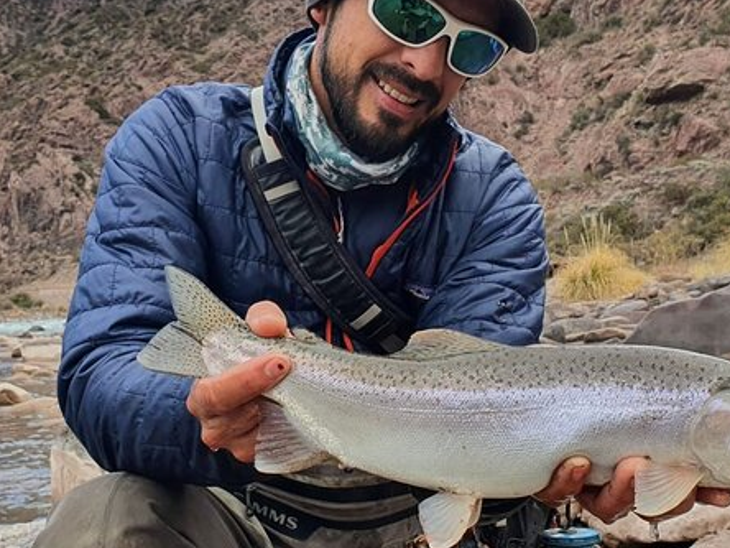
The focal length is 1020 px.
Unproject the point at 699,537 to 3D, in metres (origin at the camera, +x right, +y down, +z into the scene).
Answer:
(1.49, 1.17, 4.48)

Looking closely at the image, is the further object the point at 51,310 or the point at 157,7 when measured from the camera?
the point at 157,7

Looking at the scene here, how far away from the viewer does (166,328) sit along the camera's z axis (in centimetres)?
245

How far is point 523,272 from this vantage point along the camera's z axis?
3.13 meters

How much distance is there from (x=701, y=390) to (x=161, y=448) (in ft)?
4.17

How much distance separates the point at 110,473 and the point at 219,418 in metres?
0.50

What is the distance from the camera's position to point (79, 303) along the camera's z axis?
8.73 ft

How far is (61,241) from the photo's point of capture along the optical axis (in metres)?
54.5

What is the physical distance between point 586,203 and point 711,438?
3122cm

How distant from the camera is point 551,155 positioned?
135 ft

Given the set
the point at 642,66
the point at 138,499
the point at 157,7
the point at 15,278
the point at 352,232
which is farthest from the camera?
the point at 157,7

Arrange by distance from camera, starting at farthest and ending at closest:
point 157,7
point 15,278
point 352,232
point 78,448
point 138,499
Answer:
1. point 157,7
2. point 15,278
3. point 78,448
4. point 352,232
5. point 138,499

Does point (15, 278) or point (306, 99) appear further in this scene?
point (15, 278)

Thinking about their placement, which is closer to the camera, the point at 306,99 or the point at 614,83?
the point at 306,99

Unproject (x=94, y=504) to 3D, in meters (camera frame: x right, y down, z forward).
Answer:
(-0.68, 0.58, 2.60)

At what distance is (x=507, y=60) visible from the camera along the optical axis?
50.3 metres

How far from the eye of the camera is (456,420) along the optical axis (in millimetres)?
2349

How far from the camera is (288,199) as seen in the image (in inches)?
115

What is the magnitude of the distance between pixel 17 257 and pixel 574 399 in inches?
2213

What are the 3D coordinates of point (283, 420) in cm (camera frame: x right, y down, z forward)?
(-19, 34, 241)

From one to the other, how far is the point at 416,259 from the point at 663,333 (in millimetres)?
5972

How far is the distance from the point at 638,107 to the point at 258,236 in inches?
1379

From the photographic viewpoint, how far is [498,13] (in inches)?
122
